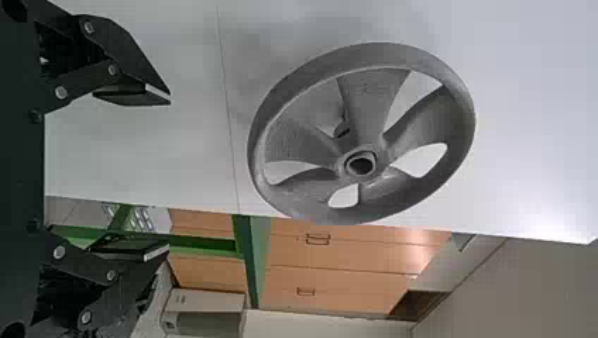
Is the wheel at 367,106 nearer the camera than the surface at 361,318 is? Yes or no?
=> Yes.
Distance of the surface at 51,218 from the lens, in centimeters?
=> 107.3 cm.
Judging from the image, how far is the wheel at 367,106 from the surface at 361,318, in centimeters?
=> 270.6 cm.
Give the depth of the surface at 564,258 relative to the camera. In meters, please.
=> 1.423 m.
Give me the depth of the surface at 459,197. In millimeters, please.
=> 601 mm.
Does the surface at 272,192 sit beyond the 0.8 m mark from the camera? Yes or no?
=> No.
